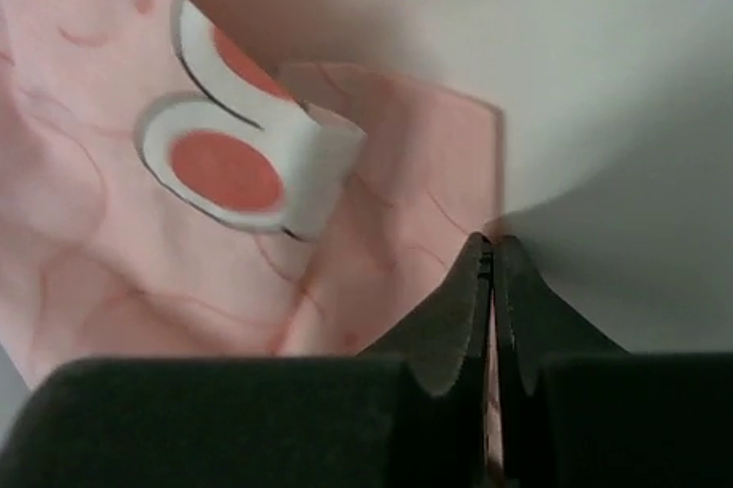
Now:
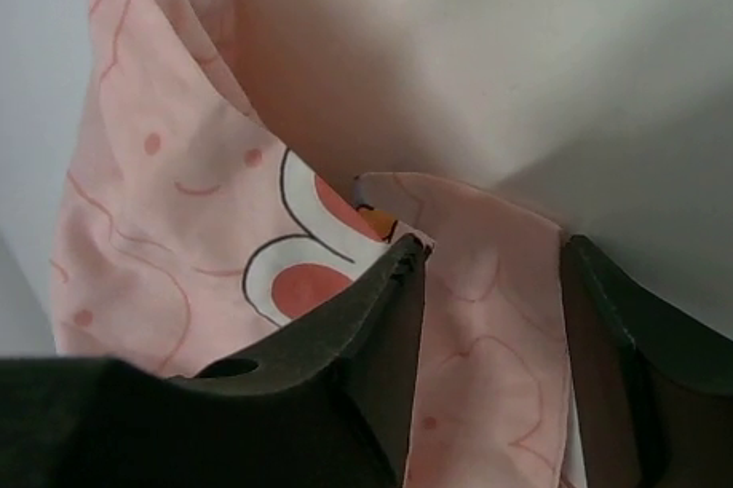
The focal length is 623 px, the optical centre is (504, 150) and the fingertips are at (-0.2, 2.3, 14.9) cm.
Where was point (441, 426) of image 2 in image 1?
[358, 336]
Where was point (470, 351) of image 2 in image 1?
[395, 265]
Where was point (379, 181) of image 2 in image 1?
[302, 73]
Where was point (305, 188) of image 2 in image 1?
[202, 41]
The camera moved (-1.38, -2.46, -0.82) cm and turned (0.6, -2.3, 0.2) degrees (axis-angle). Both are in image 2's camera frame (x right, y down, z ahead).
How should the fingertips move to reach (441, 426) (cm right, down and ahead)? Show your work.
Same point in image 1: (358, 336)
Lens distortion: small
Corrected for the turn = (358, 336) rotated by (-0.6, 2.3, -0.2) degrees = (384, 342)
Parallax in y = 342 - 426 = -84 px
Pixels from centre = 342 - 150 = 192 px
Depth = (focal length * move down - pixels from centre * move ahead) / parallax = (623 * (-2.46) - 192 * (-0.82)) / (-84) = (-1532.58 - (-157.44)) / (-84) = -1375.14 / (-84) = 16.4 cm
Right of the camera = (x - centre x) * depth / focal length = (441 - 504) * 16.4 / 623 = -1.7 cm
Down from the camera = (y - centre y) * depth / focal length = (426 - 150) * 16.4 / 623 = 7.3 cm
From the fingertips = (right, down, depth) - fingertips = (-1.7, 7.3, 16.4) - (-0.2, 2.3, 14.9) = (-1.5, 5.0, 1.5) cm
If I closed now, would that point be between the fingertips? no
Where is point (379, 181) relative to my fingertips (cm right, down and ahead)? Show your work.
Same point in image 1: (302, 73)
Lens distortion: small
Corrected for the turn = (302, 73) rotated by (-0.6, 2.3, -0.2) degrees = (329, 81)
Parallax in y = 81 - 181 = -100 px
Pixels from centre = 81 - 150 = -69 px
Depth = (focal length * move down - pixels from centre * move ahead) / parallax = (623 * (-2.46) - (-69) * (-0.82)) / (-100) = (-1532.58 - 56.58) / (-100) = -1589.16 / (-100) = 15.9 cm
Right of the camera = (x - centre x) * depth / focal length = (379 - 504) * 15.9 / 623 = -3.2 cm
Down from the camera = (y - centre y) * depth / focal length = (181 - 150) * 15.9 / 623 = 0.8 cm
From the fingertips = (right, down, depth) - fingertips = (-3.2, 0.8, 15.9) - (-0.2, 2.3, 14.9) = (-3.0, -1.5, 1.0) cm
If I closed now, would that point be between the fingertips? no
